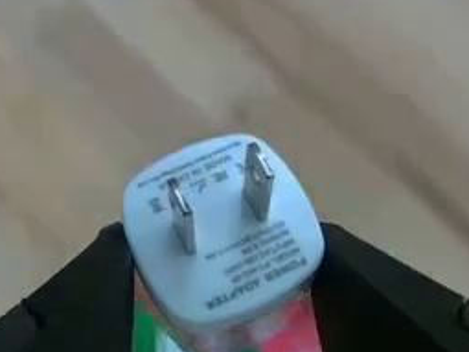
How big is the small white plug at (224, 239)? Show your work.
Real span ~ 3.4 cm
Endpoints: (180, 149), (271, 332)
Span in pixels = sqrt((271 - 180)**2 + (332 - 149)**2) = 204 px
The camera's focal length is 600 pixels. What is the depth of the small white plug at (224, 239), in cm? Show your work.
Depth = focal length * real span / span in pixels = 600 * 3.4 / 204 = 10.0 cm
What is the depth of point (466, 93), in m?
0.24
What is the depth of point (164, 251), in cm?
9.7
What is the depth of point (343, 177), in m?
0.25
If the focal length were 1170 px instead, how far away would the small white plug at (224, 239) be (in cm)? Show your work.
Depth = focal length * real span / span in pixels = 1170 * 3.4 / 204 = 19.5 cm
